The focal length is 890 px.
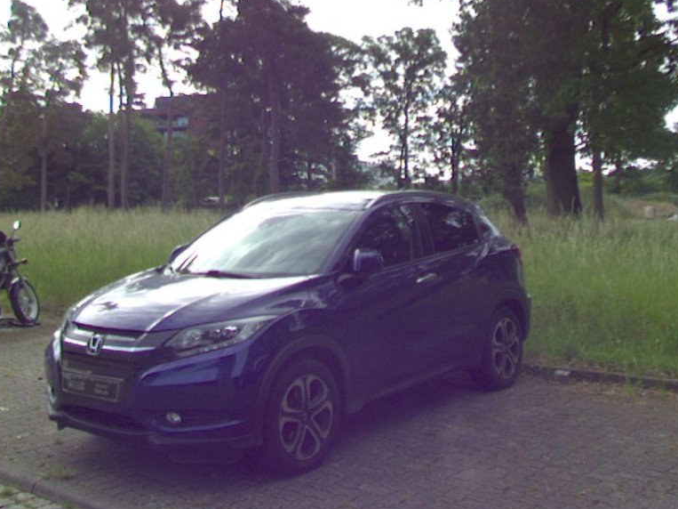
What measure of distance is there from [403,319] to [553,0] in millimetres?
21085

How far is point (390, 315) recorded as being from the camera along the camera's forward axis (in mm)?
5800

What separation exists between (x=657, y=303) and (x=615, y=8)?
22.5 meters

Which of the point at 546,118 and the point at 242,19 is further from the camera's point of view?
the point at 242,19

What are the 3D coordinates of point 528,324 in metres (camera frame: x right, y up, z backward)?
(1.52, -0.54, -7.42)

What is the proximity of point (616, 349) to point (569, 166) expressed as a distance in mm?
25051

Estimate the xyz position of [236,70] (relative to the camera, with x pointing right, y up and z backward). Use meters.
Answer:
(-7.23, 12.56, -61.41)

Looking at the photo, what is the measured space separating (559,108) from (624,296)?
2055cm

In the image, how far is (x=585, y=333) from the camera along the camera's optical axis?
8538 millimetres

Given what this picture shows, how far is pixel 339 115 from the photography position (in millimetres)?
60310

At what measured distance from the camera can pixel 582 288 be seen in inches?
362

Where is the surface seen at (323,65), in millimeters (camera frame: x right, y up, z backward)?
(-1105, 12307, -58772)

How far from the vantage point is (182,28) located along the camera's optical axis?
59.3 m

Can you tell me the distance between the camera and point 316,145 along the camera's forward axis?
195 ft

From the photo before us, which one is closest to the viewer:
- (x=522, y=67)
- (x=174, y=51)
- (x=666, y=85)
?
(x=522, y=67)

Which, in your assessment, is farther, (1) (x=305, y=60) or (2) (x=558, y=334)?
(1) (x=305, y=60)

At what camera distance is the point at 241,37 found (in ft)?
195

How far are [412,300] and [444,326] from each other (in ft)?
1.51

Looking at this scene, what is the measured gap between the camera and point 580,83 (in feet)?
86.1

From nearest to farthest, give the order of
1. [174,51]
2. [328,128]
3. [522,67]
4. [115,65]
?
[522,67]
[115,65]
[328,128]
[174,51]

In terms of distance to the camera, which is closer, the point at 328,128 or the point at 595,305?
the point at 595,305

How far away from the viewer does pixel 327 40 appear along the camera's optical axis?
2285 inches

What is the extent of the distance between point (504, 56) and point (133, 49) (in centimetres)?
4161
